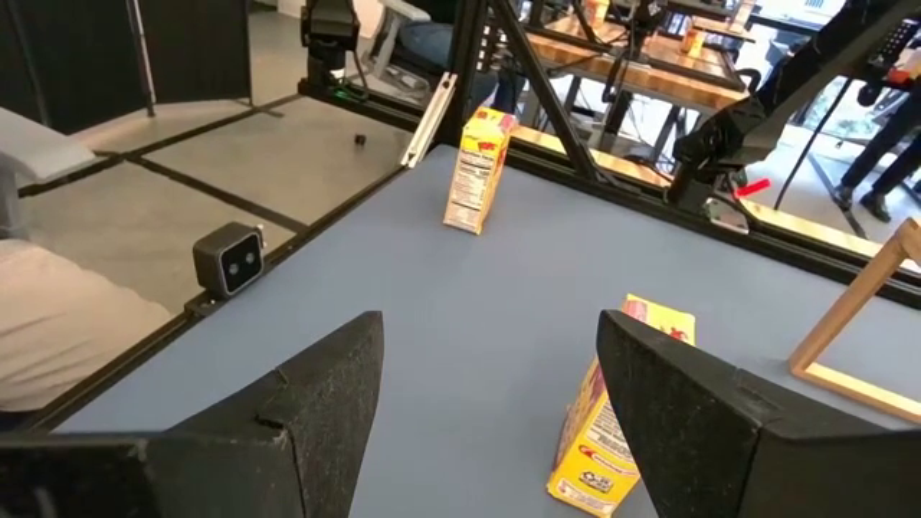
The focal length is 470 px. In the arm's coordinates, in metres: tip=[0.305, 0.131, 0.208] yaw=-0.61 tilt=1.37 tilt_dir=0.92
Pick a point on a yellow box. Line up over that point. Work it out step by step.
Yellow box: pixel (487, 130)
Where the gripper would land: below the image
Offset right in the image ≈ 0.032 m
Offset up in the image ≈ 0.386 m
Image right, in the arm's axes = (cos(yaw), sin(yaw)) = (cos(-0.61), sin(-0.61)) = (0.820, -0.573)
Image up, in the arm's axes = (-sin(yaw), cos(yaw)) = (0.573, 0.820)
Move = offset right × image right + offset up × image up = 0.032 × (0.820, -0.573) + 0.386 × (0.573, 0.820) = (0.247, 0.298) m
Target = tip + move = (0.305, 0.131) + (0.247, 0.298) = (0.552, 0.429) m
Length of the move = √(0.247² + 0.298²) = 0.387 m
Already lined up (within 0.02 m)? 0.387 ≥ 0.02, so no
